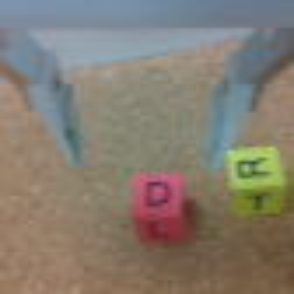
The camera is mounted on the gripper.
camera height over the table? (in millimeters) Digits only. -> 244
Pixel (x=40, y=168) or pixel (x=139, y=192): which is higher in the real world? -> pixel (x=139, y=192)
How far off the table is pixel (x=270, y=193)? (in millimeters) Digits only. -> 27
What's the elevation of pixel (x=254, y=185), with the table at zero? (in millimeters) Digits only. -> 36
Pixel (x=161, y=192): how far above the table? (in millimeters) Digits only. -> 36
